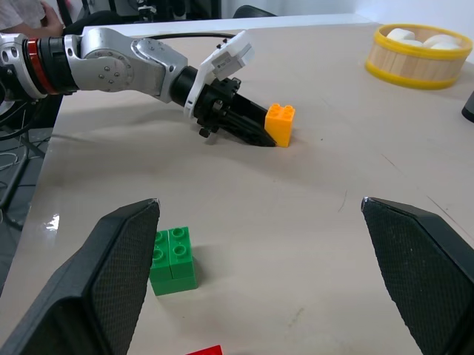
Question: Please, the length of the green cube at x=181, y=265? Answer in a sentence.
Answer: I'd put the green cube at x=181, y=265 at 35 mm.

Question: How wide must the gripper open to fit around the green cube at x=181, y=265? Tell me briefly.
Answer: Around 15 mm across.

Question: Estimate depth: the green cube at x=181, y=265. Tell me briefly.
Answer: Somewhere near 200 mm.

